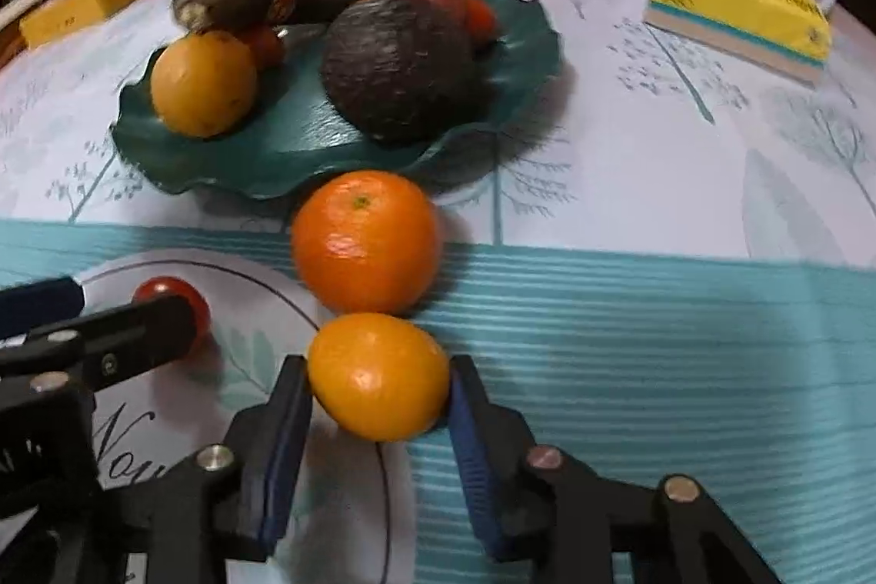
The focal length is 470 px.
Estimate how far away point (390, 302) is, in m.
0.130
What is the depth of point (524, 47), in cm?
21.4
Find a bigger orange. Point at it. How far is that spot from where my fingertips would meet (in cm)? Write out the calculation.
Where the fingertips would meet: pixel (381, 375), depth ≈ 12.9 cm
Bigger orange: pixel (364, 238), depth ≈ 12.7 cm
Ahead = object depth − fingertip depth = 12.7 − 12.9 = -0.2 cm
Right of the fingertips ≈ -0.5 cm
Down from the fingertips ≈ -3.8 cm
Distance = √(ahead² + right² + down²) = √((-0.2)² + (-0.5)² + (-3.8)²) = 3.8 cm
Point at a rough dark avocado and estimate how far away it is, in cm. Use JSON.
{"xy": [398, 68], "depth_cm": 15.8}
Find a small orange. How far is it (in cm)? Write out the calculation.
Location: (377, 370)
Opposite edges: (308, 377), (448, 377)
Size in pixels = 448 − 308 = 140 px
Real size ≈ 3.4 cm
Depth = focal length × real size ÷ size in pixels = 470 × 3.4 ÷ 140 = 11.4 cm
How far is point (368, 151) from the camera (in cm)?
19.3
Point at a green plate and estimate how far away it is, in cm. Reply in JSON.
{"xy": [291, 141], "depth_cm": 21.0}
